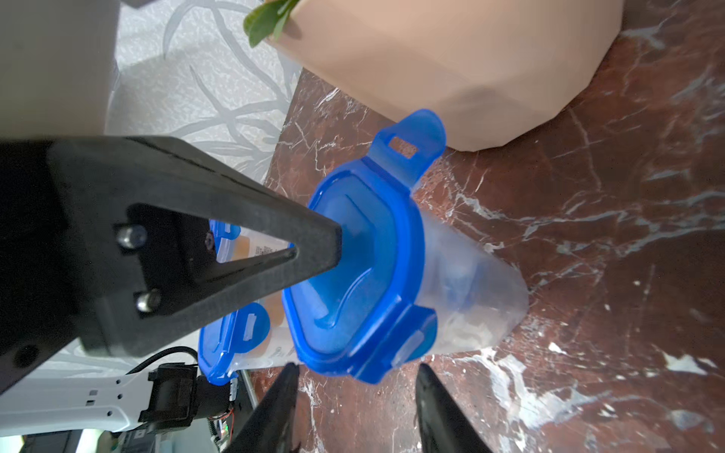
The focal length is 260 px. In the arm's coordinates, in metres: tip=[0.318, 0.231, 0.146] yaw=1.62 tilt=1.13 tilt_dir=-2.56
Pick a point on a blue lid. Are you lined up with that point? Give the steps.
Blue lid: pixel (353, 255)
Spot straight below the gripper: (355, 373)
Gap right in the image ≈ 0.007 m
Gap up in the image ≈ 0.040 m
Image right, in the arm's axes = (cos(yaw), sin(yaw)) = (cos(1.62), sin(1.62)) = (-0.049, 0.999)
Image up, in the arm's axes = (-sin(yaw), cos(yaw)) = (-0.999, -0.049)
Move = gap right * image right + gap up * image up = 0.007 * (-0.049, 0.999) + 0.040 * (-0.999, -0.049) = (-0.040, 0.005) m
New position = tip + move = (0.318, 0.231) + (-0.040, 0.005) = (0.278, 0.236) m
Length of the move = sqrt((-0.040)^2 + 0.005^2) = 0.040 m
Lined up (within 0.02 m)? 0.040 >= 0.02, so no
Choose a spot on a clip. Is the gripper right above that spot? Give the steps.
Clip: pixel (416, 340)
Spot straight below the gripper: (355, 373)
Gap right in the image ≈ 0.024 m
Gap up in the image ≈ 0.010 m
Image right, in the arm's axes = (cos(yaw), sin(yaw)) = (cos(1.62), sin(1.62)) = (-0.049, 0.999)
Image up, in the arm's axes = (-sin(yaw), cos(yaw)) = (-0.999, -0.049)
Move = gap right * image right + gap up * image up = 0.024 * (-0.049, 0.999) + 0.010 * (-0.999, -0.049) = (-0.011, 0.023) m
New position = tip + move = (0.318, 0.231) + (-0.011, 0.023) = (0.307, 0.254) m
Length of the move = sqrt((-0.011)^2 + 0.023^2) = 0.025 m
Lined up (within 0.02 m)? 0.025 >= 0.02, so no
